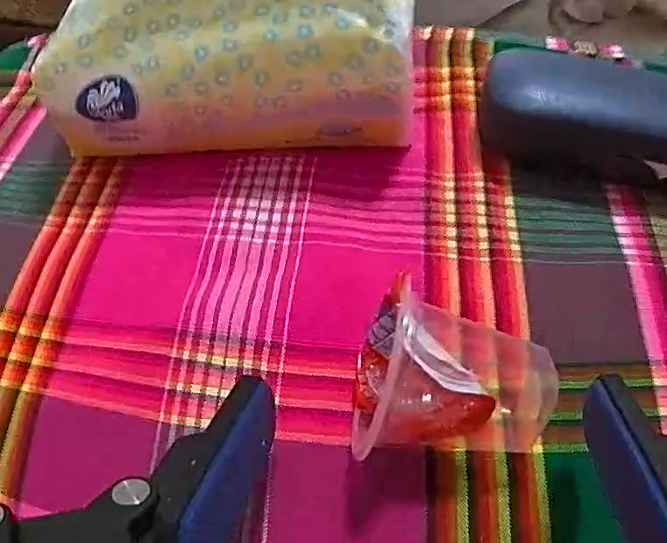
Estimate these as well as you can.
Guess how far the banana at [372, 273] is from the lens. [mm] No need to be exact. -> banana not visible
What's the camera depth reading for the point at [407, 528] (mm)? No need to be exact. -> 118 millimetres
Find a plaid cloth. Give the pixel, then the depth in mm. -> [260, 271], 164 millimetres
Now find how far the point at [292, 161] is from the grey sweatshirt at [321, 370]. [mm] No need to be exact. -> can't see any grey sweatshirt
